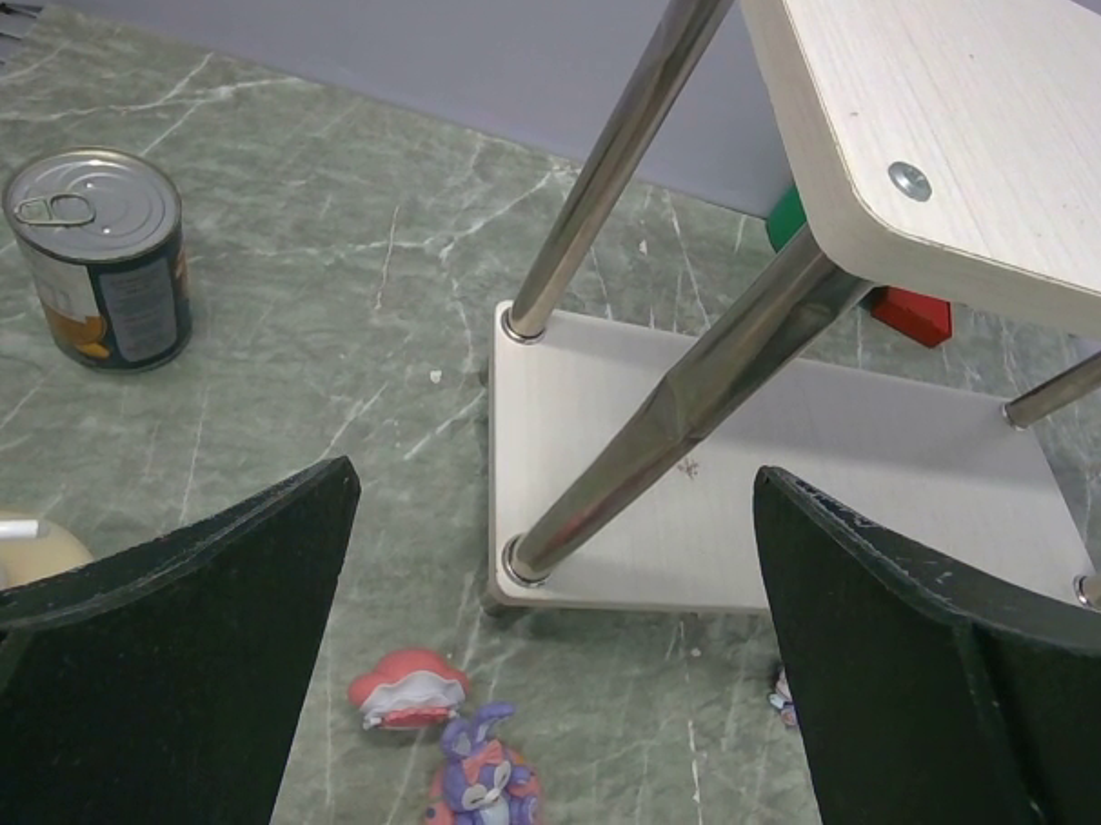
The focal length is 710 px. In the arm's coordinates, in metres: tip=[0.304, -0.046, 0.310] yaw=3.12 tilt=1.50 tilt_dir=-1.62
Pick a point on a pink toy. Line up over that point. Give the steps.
Pink toy: at (413, 689)
Going straight down, the gripper lands at: (367, 704)
Error right in the image ≈ 0.019 m
Error up in the image ≈ 0.006 m
Image right, in the arm's axes = (cos(yaw), sin(yaw)) = (cos(3.12), sin(3.12)) = (-1.000, 0.022)
Image up, in the arm's axes = (-sin(yaw), cos(yaw)) = (-0.022, -1.000)
Move = error right × image right + error up × image up = 0.019 × (-1.000, 0.022) + 0.006 × (-0.022, -1.000) = (-0.019, -0.006) m
Goal = tip + move = (0.304, -0.046) + (-0.019, -0.006) = (0.285, -0.052) m
Distance to move = √((-0.019)² + (-0.006)²) = 0.01992 m
Lined up to begin with (within 0.02 m)? 0.01992 < 0.02, so yes
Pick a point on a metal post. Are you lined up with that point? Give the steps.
Metal post: at (700, 2)
Going straight down, the gripper lands at: (367, 704)
Error right in the image ≈ 0.048 m
Error up in the image ≈ 0.211 m
Image right, in the arm's axes = (cos(yaw), sin(yaw)) = (cos(3.12), sin(3.12)) = (-1.000, 0.022)
Image up, in the arm's axes = (-sin(yaw), cos(yaw)) = (-0.022, -1.000)
Move = error right × image right + error up × image up = 0.048 × (-1.000, 0.022) + 0.211 × (-0.022, -1.000) = (-0.053, -0.210) m
Goal = tip + move = (0.304, -0.046) + (-0.053, -0.210) = (0.251, -0.256) m
Distance to move = √((-0.053)² + (-0.210)²) = 0.217 m
Lined up (within 0.02 m)? 0.217 ≥ 0.02, so no
